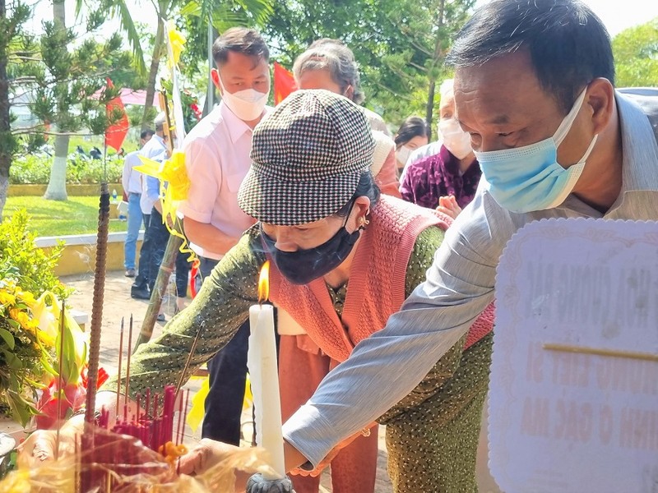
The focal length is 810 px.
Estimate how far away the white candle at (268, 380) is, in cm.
104.3
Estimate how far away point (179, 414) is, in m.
1.145
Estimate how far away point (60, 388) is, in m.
0.986
